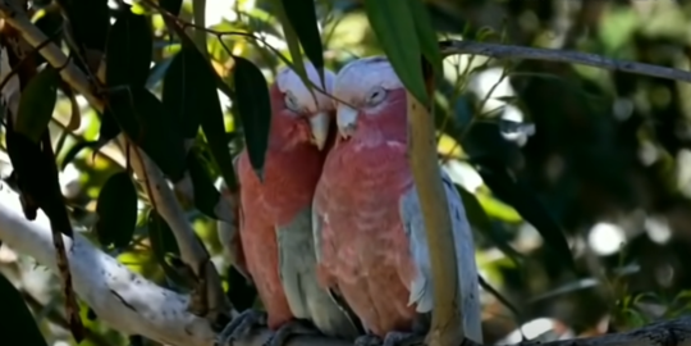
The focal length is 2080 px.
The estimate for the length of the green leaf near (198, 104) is 0.3 ft.
